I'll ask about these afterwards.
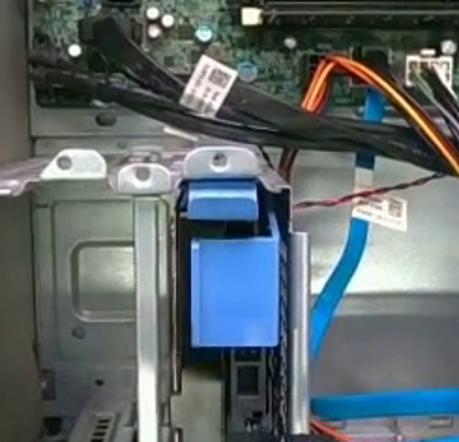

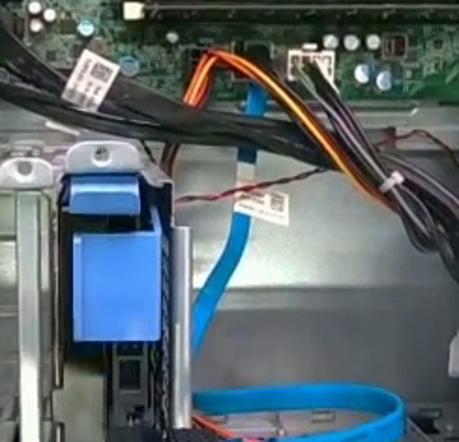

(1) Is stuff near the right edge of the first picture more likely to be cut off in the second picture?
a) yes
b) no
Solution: b)
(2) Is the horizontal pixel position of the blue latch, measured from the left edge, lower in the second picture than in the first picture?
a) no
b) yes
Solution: b)
